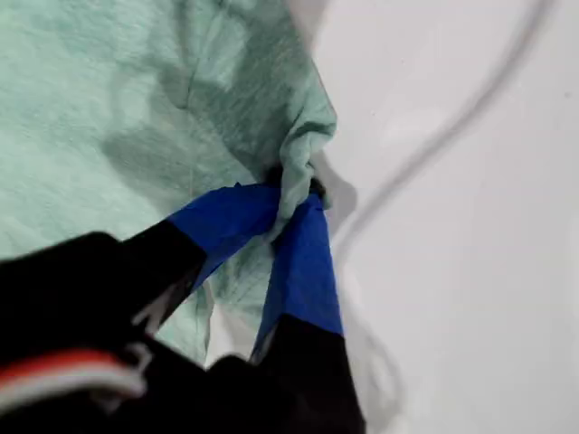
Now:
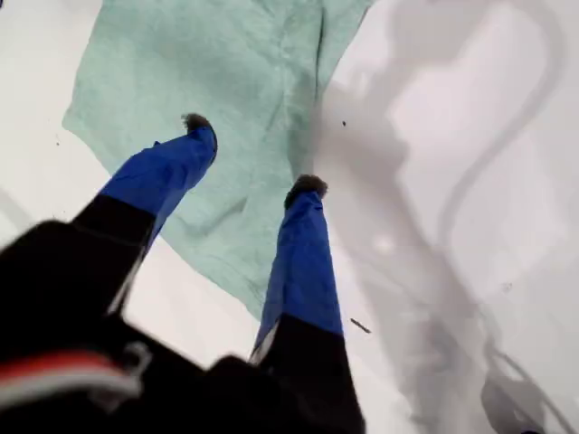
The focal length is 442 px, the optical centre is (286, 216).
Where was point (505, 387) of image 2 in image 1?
out of view
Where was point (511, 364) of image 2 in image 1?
out of view
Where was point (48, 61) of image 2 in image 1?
out of view
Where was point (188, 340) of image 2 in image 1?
out of view
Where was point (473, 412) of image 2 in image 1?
out of view
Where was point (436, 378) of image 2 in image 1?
out of view
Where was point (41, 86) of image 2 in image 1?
out of view
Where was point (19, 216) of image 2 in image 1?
out of view
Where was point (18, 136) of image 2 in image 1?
out of view
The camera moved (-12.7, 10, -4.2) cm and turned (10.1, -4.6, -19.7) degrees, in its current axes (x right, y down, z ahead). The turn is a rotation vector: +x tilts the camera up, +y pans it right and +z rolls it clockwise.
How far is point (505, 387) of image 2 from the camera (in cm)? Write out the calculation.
In image 1: out of view, so can't triangulate
Depth by eye ≈ 27.1 cm
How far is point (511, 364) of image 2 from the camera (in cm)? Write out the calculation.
In image 1: out of view, so can't triangulate
Depth by eye ≈ 26.6 cm
